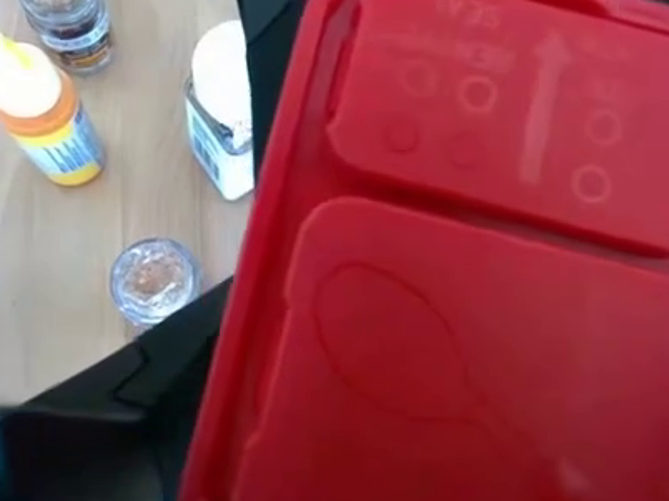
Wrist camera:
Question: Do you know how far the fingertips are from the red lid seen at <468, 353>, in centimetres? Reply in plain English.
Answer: Measured from the fingertips, the red lid seen at <468, 353> is 5.9 cm away.

